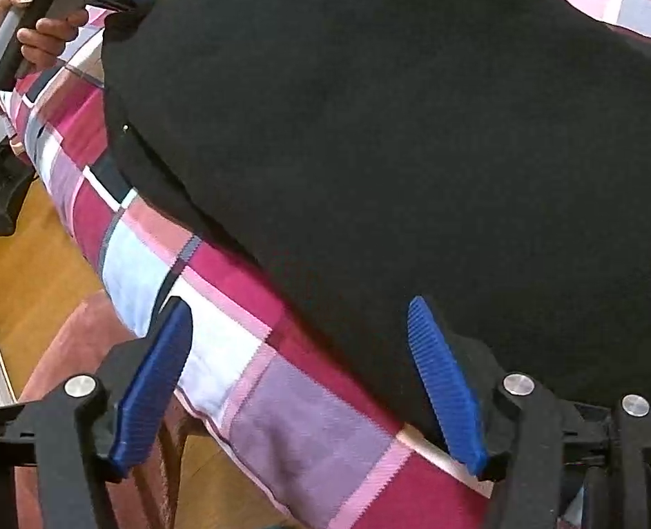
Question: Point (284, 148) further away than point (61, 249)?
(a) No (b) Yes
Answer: a

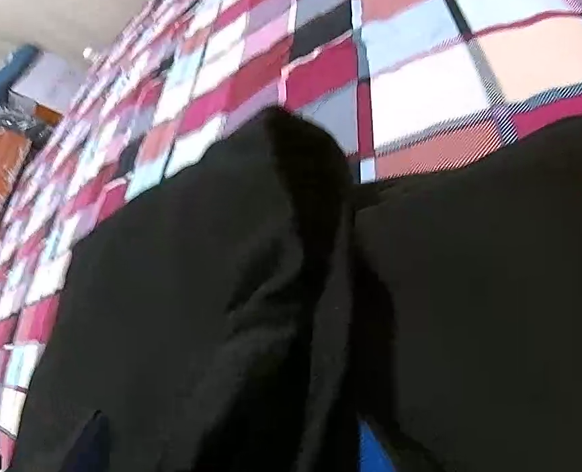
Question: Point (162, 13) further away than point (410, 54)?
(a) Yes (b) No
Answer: a

